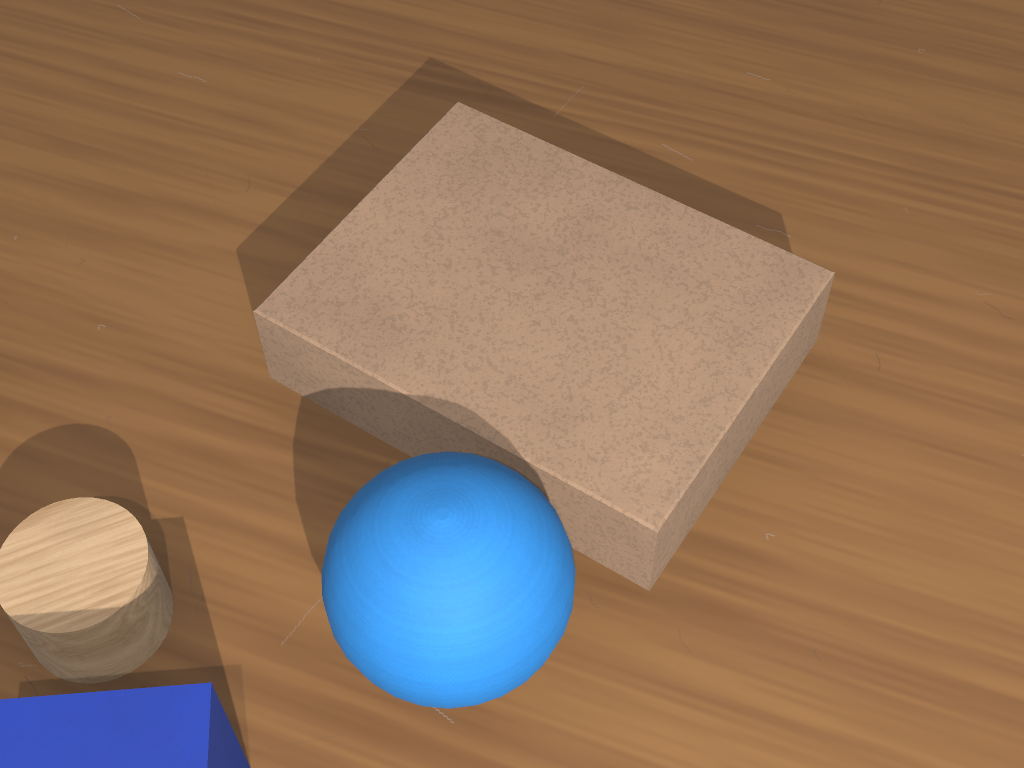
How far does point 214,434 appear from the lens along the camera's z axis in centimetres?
43.7

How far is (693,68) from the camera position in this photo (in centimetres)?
53.2

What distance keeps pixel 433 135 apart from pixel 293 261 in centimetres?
6.5

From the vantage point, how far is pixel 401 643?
340mm

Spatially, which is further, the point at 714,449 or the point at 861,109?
the point at 861,109

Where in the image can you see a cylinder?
(85, 589)

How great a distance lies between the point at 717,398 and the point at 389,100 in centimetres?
19.7

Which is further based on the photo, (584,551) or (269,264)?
(269,264)

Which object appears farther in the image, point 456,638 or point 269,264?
point 269,264

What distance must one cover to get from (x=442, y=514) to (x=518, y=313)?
9.5cm

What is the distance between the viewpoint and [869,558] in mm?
409

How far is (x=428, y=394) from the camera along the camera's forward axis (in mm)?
402

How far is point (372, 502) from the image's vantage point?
0.35 meters

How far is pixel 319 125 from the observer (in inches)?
20.36

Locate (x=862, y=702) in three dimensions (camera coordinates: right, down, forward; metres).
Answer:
(0.096, 0.087, 0.383)

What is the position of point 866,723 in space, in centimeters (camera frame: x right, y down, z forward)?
(9.6, 9.2, 37.9)

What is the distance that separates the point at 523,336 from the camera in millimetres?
414

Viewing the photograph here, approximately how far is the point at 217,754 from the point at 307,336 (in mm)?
133
